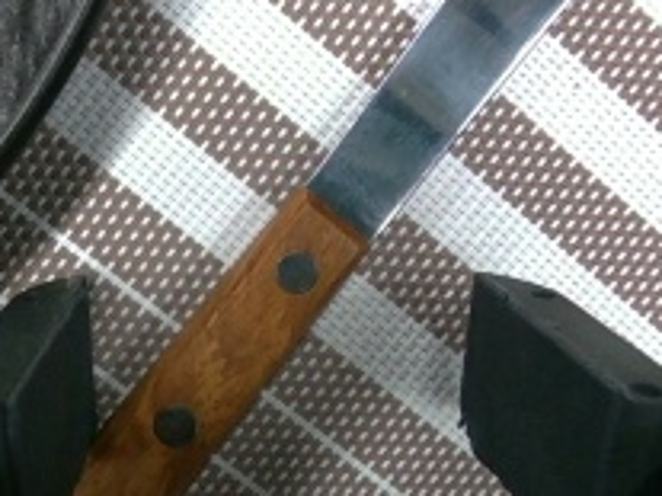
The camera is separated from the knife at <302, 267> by 10.0 cm.
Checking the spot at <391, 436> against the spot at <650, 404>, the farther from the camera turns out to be the spot at <391, 436>.
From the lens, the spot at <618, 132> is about 11.8 cm away.
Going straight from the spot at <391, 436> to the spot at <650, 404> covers 5.3 cm.
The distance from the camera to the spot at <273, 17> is 10.6 cm.
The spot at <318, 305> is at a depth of 10.1 cm.
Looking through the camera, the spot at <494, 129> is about 11.4 cm away.
